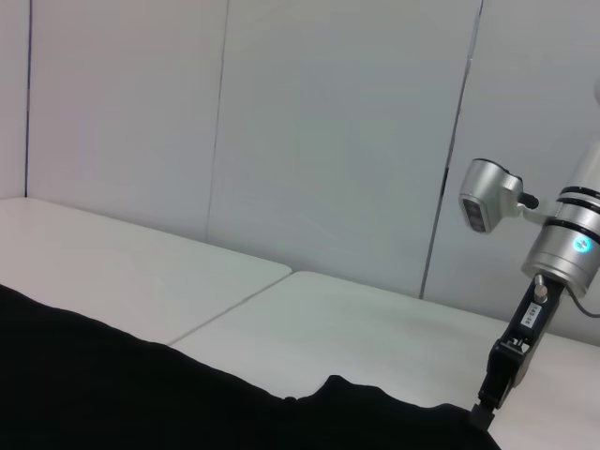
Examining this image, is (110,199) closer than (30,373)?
No

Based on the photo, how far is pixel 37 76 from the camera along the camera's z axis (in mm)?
1079

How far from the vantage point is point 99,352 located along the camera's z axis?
1.802 feet

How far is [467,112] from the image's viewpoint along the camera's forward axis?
0.795 meters

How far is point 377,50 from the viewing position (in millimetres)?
831

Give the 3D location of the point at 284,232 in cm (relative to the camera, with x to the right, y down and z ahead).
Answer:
(-1.5, 0.8, 93.7)

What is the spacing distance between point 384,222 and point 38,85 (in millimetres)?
702

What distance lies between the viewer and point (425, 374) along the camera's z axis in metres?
0.615

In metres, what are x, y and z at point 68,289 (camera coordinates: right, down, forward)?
(-0.277, 0.075, 0.709)

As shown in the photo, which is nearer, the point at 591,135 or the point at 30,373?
the point at 30,373

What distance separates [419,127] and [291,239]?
271 millimetres

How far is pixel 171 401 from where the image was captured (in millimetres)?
488

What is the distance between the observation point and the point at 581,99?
738 mm

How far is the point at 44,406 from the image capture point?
1.500 feet

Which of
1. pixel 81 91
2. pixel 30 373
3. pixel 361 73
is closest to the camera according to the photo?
pixel 30 373

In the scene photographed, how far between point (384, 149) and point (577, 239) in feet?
1.260

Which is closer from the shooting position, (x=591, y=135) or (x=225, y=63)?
(x=591, y=135)

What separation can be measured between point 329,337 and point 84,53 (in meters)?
0.703

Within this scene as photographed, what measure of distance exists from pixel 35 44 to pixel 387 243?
747 mm

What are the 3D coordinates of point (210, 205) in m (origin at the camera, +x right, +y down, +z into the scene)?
(-0.144, -0.039, 0.985)

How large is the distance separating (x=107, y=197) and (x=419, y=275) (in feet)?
1.929

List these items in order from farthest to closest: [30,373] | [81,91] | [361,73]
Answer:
[81,91]
[361,73]
[30,373]

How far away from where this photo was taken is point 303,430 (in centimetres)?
46.6
